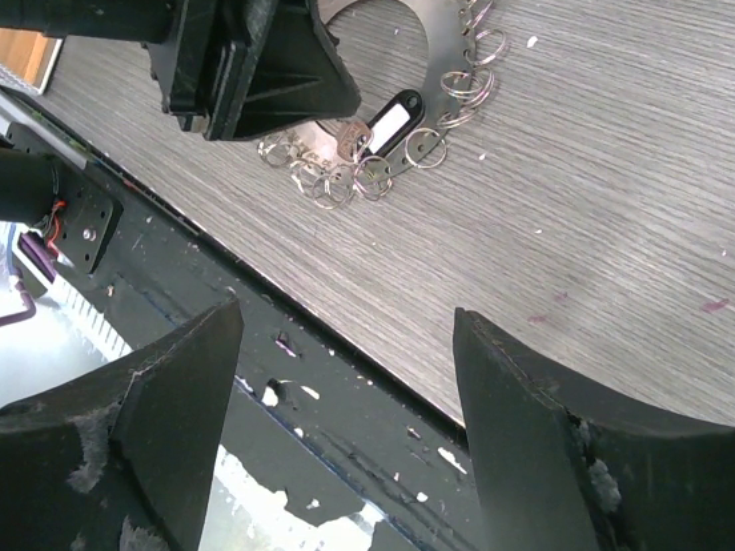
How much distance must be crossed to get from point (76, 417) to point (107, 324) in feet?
1.290

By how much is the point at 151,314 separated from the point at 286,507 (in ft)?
0.578

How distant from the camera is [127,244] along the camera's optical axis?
1.358 ft

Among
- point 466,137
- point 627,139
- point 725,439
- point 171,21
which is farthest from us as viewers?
point 466,137

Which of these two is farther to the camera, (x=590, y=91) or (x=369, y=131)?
(x=369, y=131)

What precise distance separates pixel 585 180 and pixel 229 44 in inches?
6.68

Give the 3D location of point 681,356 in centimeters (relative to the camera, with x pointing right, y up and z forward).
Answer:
(13.5, -3.5, 22.7)

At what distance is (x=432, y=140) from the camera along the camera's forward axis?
0.935ft

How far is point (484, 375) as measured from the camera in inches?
4.68

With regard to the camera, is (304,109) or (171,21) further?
(304,109)

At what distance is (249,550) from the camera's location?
1.119 ft

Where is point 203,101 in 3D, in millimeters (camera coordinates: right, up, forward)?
(-64, 68, 200)

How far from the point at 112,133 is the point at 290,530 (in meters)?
0.342

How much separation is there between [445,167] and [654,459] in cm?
24.1

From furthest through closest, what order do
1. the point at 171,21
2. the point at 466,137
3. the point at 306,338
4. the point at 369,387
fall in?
1. the point at 306,338
2. the point at 369,387
3. the point at 466,137
4. the point at 171,21

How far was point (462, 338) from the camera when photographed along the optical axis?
0.141 m

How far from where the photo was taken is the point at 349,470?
306 millimetres

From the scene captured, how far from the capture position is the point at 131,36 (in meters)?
0.174

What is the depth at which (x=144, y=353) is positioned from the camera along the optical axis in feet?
0.347

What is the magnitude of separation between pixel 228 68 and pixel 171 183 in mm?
230

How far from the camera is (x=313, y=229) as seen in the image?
0.324 metres

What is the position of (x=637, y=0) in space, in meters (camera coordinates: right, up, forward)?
(0.124, 0.126, 0.236)
